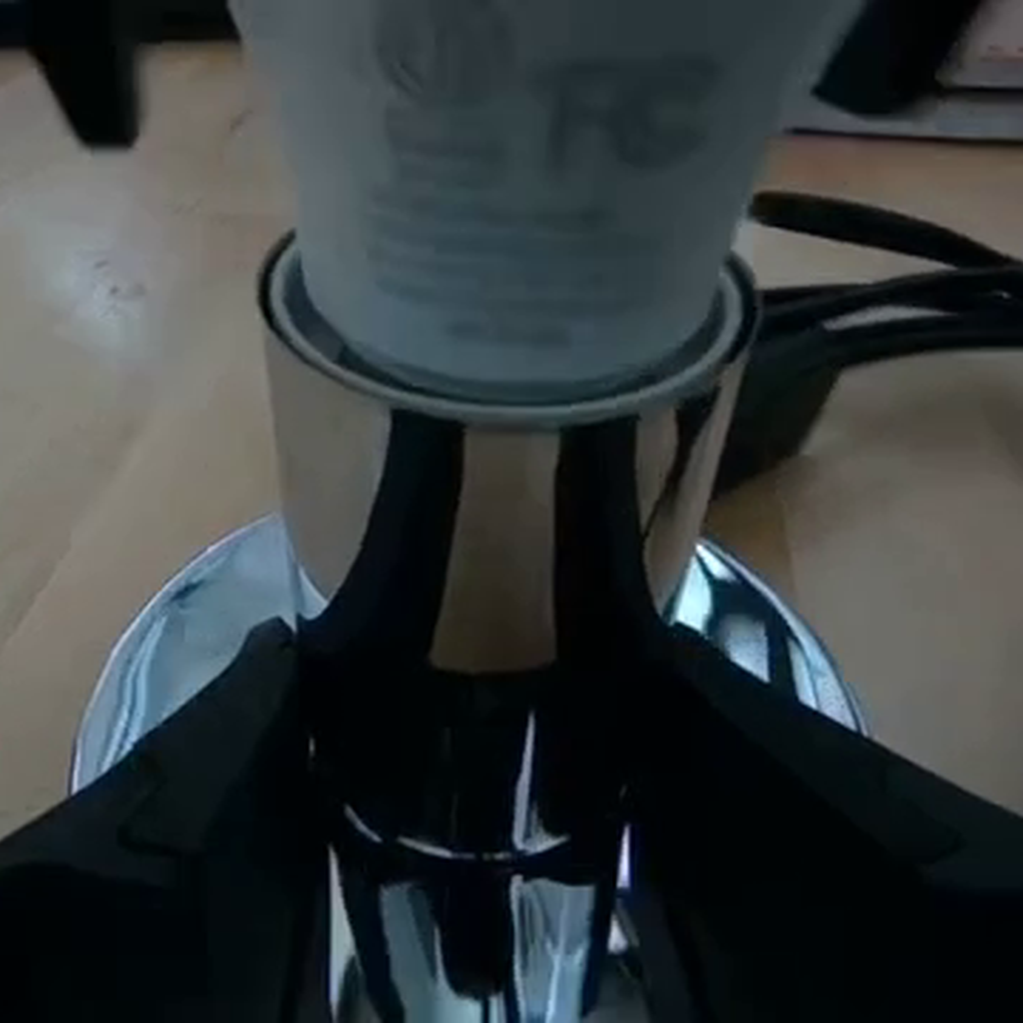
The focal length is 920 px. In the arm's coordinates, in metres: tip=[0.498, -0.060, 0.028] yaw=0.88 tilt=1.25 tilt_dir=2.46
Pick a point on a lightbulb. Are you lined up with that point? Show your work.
Lightbulb: pixel (518, 171)
Going straight down, the gripper lands at: (477, 820)
Offset right in the picture ≈ 0.000 m
Offset up in the picture ≈ -0.017 m (measured parallel to the ground, though from here the point appears above the landing spot)
Picture right, in the arm's axes = (cos(yaw), sin(yaw)) = (cos(0.88), sin(0.88)) = (0.637, 0.771)
Picture up, in the arm's axes = (-sin(yaw), cos(yaw)) = (-0.771, 0.637)
Move = offset right × picture right + offset up × picture up = 0.000 × (0.637, 0.771) + (-0.017) × (-0.771, 0.637) = (0.013, -0.011) m
New position = tip + move = (0.498, -0.060) + (0.013, -0.011) = (0.511, -0.071) m
Distance to move = √(0.013² + (-0.011)²) = 0.017 m
Lined up (within 0.02 m)? 0.017 < 0.02, so yes
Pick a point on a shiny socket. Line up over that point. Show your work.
Shiny socket: pixel (473, 541)
Going straight down, the gripper lands at: (477, 820)
Offset right in the picture ≈ -0.002 m
Offset up in the picture ≈ -0.018 m (measured parallel to the ground, though from here the point appears above the landing spot)
Picture right, in the arm's axes = (cos(yaw), sin(yaw)) = (cos(0.88), sin(0.88)) = (0.637, 0.771)
Picture up, in the arm's axes = (-sin(yaw), cos(yaw)) = (-0.771, 0.637)
Move = offset right × picture right + offset up × picture up = -0.002 × (0.637, 0.771) + (-0.018) × (-0.771, 0.637) = (0.013, -0.013) m
New position = tip + move = (0.498, -0.060) + (0.013, -0.013) = (0.511, -0.073) m
Distance to move = √(0.013² + (-0.013)²) = 0.018 m
Lined up before moving (within 0.02 m)? 0.018 < 0.02, so yes
